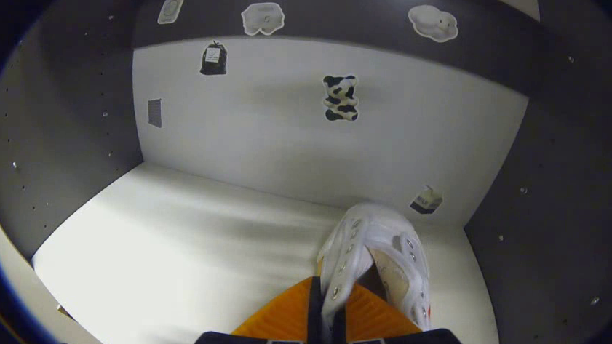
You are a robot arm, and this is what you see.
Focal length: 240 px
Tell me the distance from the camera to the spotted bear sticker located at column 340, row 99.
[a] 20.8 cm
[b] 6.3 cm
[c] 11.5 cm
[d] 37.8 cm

a

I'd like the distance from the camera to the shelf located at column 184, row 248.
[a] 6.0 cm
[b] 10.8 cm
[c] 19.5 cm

c

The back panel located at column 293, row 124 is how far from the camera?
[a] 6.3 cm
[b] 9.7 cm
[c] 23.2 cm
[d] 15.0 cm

c

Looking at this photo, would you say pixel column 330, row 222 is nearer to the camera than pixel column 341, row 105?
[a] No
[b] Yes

a

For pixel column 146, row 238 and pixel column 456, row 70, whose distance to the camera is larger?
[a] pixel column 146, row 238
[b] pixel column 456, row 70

a

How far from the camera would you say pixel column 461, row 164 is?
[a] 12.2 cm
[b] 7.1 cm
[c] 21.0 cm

c

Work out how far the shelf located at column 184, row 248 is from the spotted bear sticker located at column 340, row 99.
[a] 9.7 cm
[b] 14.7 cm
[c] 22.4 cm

c

